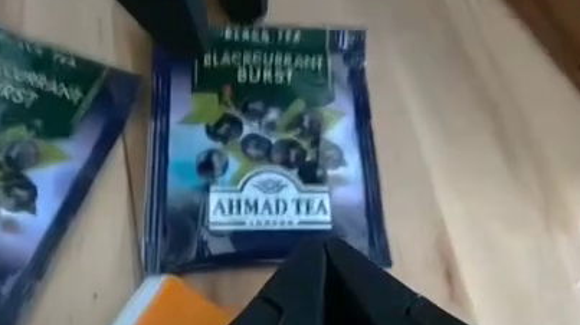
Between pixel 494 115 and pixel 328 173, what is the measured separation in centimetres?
6.3

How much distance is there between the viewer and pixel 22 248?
0.112 m

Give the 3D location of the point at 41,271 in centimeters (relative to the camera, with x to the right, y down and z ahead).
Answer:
(-6.0, 2.6, 11.1)

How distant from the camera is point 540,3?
0.539 feet

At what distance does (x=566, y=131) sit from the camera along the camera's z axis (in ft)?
0.517

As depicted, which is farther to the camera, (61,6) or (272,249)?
(61,6)

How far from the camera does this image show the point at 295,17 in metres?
0.158

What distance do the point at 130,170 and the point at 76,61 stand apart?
37 millimetres

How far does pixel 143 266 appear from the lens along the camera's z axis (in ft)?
0.383

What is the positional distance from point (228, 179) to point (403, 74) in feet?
0.231

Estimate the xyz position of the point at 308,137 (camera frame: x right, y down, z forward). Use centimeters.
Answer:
(0.5, -0.7, 13.6)

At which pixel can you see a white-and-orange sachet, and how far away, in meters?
(169, 318), 0.111 meters

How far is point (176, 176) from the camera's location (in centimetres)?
12.5

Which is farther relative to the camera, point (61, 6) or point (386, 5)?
point (386, 5)

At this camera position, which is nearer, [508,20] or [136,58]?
[136,58]

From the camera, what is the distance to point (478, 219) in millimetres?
139

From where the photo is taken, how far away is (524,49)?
0.555 ft

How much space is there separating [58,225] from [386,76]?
0.351ft
